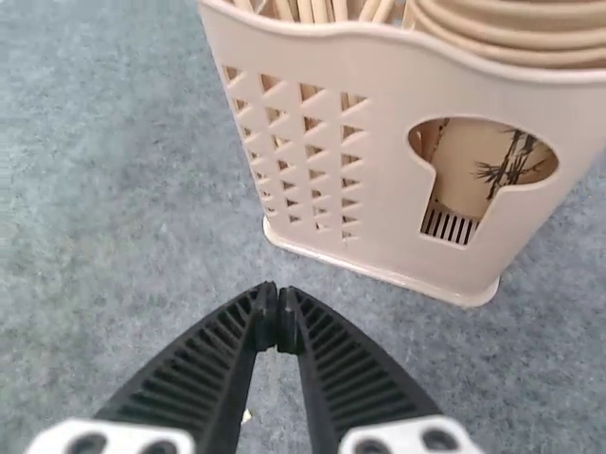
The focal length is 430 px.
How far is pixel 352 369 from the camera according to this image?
96 millimetres

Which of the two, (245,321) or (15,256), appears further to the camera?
(15,256)

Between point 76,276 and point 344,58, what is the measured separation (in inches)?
9.11

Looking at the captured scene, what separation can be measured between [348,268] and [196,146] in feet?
0.493

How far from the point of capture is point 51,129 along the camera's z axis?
1.148ft

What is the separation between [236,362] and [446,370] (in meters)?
0.150

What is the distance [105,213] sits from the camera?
297 millimetres

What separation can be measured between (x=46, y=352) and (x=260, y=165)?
0.172 m

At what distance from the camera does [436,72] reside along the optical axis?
11.4cm

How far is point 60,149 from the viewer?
336 millimetres

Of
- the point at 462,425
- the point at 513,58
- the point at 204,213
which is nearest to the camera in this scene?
the point at 513,58

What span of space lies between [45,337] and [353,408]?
0.777 ft

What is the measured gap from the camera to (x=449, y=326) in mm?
224

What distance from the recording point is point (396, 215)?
192 millimetres

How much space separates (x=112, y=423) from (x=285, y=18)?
146 millimetres

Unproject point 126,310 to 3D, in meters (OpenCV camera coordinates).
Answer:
(-0.103, 0.052, 0.257)

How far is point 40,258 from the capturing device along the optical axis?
28.6cm

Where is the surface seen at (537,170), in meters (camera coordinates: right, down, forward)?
(0.080, -0.018, 0.145)

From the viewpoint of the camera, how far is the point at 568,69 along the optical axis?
10.6cm

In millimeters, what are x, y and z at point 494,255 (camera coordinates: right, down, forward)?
(86, 15, 191)

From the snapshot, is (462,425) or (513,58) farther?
(462,425)

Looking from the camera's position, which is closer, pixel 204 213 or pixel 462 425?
pixel 462 425

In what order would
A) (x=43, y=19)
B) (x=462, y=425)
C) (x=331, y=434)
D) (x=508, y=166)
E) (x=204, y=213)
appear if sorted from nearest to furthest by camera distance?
(x=331, y=434) → (x=508, y=166) → (x=462, y=425) → (x=204, y=213) → (x=43, y=19)
